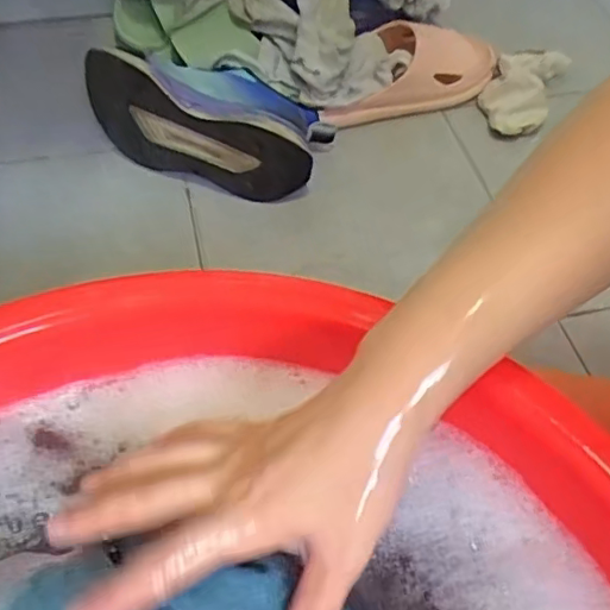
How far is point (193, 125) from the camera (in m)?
0.605
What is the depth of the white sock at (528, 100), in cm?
75.5
